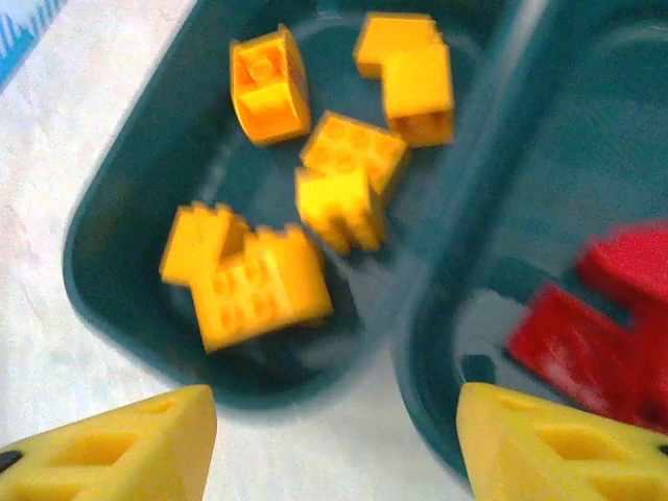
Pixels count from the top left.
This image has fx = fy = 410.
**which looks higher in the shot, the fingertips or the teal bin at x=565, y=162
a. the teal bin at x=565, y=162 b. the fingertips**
a

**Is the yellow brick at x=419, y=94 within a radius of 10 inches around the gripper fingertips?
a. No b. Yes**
b

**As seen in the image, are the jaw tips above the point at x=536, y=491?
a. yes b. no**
a

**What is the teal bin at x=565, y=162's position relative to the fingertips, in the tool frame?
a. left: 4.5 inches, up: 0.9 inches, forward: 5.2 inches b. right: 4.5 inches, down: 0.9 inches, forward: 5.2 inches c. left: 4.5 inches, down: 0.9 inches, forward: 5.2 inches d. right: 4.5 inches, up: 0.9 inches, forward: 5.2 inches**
d

